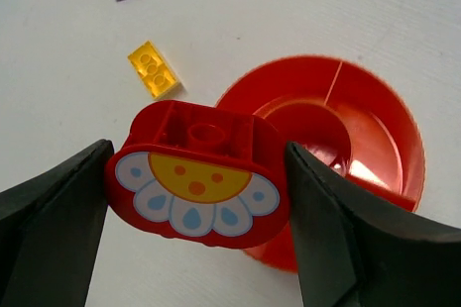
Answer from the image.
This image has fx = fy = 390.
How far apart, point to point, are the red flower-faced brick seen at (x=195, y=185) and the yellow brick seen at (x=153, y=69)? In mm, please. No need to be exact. I get 297 mm.
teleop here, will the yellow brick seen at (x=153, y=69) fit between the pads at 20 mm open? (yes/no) No.
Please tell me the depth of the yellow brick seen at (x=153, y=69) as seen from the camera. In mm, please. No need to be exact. Depth: 409 mm.
